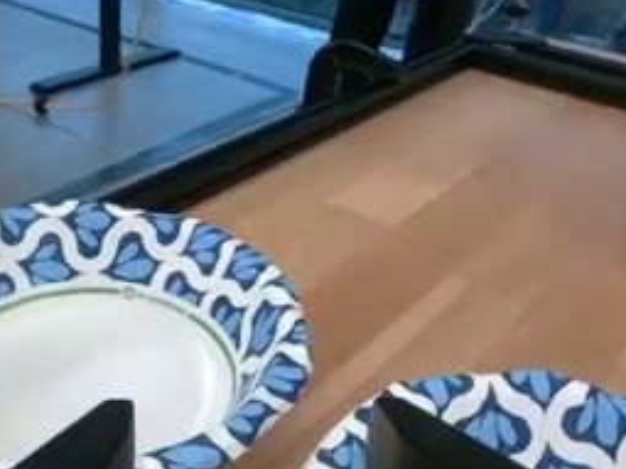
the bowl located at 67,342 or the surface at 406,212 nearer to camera bowl located at 67,342
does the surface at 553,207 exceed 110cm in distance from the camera No
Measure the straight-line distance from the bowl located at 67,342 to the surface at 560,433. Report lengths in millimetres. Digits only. 200
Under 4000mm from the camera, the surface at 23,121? Yes
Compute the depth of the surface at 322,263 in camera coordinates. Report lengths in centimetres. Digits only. 43.2
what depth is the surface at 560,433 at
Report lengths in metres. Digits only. 0.295
